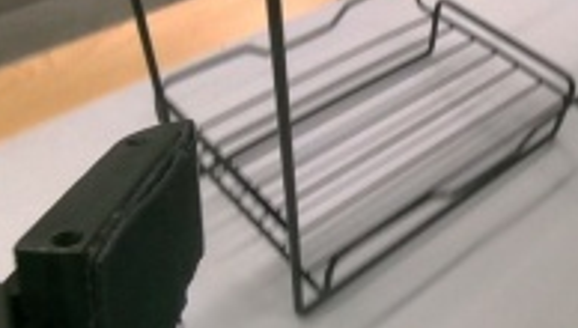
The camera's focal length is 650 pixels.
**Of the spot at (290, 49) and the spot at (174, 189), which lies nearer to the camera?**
spot at (174, 189)

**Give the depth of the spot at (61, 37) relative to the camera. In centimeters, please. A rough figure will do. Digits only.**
149

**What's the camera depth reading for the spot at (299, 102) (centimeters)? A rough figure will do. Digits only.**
41

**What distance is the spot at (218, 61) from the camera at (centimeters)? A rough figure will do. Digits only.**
44

